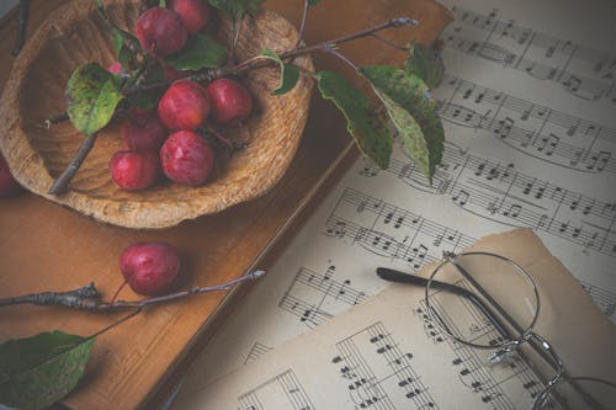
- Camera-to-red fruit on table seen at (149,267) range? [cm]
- The depth is 44.5 centimetres.
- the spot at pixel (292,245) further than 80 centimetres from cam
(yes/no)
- no
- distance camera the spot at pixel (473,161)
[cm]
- 55.0 centimetres.
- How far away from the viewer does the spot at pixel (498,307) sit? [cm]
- The camera is 49.4 centimetres from the spot at pixel (498,307).
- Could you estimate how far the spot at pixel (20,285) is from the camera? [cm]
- The camera is 45.5 centimetres from the spot at pixel (20,285).
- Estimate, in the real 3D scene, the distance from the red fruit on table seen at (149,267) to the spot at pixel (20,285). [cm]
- I'd say 6.3 centimetres.
